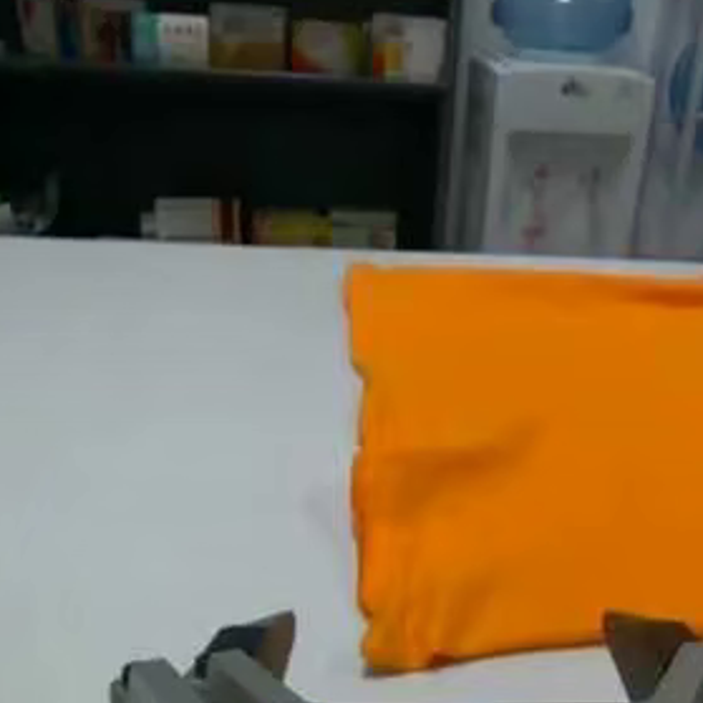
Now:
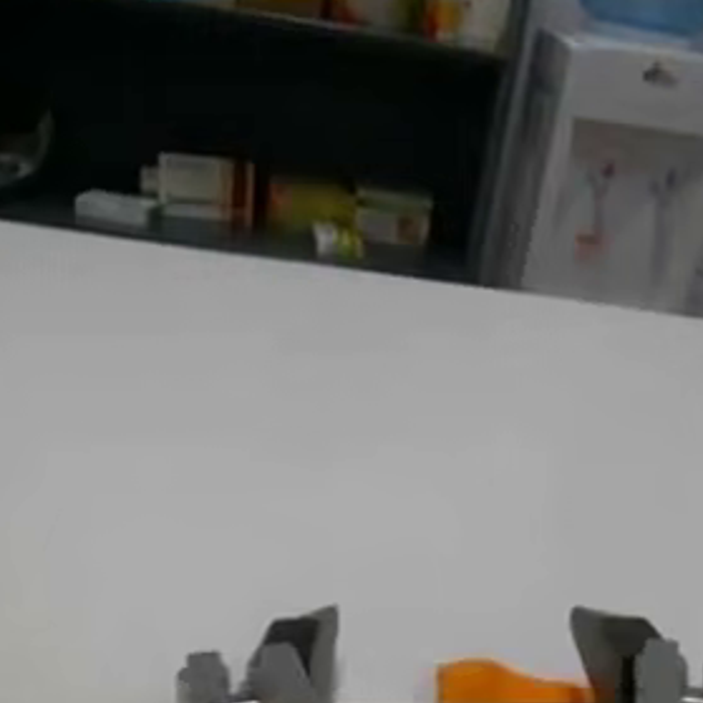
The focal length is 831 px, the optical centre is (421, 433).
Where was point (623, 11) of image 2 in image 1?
[541, 37]
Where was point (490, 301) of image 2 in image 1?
[437, 260]
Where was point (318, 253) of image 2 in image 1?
hidden
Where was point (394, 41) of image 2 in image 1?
[349, 83]
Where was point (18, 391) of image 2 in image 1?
[147, 327]
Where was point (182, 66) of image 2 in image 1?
[168, 123]
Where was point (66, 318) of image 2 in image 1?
[160, 291]
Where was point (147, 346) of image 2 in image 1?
[216, 300]
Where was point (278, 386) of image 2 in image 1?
[303, 314]
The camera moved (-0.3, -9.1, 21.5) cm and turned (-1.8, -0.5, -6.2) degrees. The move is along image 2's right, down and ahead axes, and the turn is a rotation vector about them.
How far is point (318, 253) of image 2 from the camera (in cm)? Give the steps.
In image 1: hidden, so can't triangulate
Depth ~ 147.3 cm
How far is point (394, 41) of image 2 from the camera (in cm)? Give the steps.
In image 1: (349, 83)
Lens distortion: small
Corrected for the turn = (349, 83) rotated by (1.8, 0.5, 6.2) degrees = (395, 47)
Shift in y = 47 - 41 = 6 px, too small to triangulate
Depth ~ 131.2 cm
